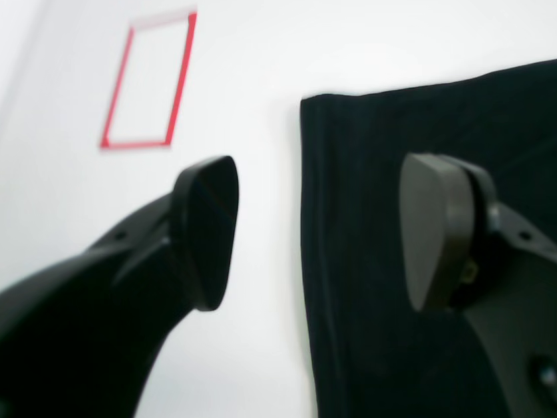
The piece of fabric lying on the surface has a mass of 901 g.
distance from camera to the red-outlined rectangle @ (149, 78) in mm?
Answer:
388 mm
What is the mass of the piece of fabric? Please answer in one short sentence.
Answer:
The piece of fabric has a mass of 901 g.
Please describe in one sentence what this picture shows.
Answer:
Two dark gripper fingers are positioned above a white surface on which a piece of dark fabric lies to the right and a red rectangular outline appears at the upper left.
Would the point at (171, 175) be farther from the viewpoint than the point at (372, 235)?
Answer:
yep
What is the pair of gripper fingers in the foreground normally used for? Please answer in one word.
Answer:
Grasping
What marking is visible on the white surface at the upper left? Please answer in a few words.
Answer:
A red rectangular outline
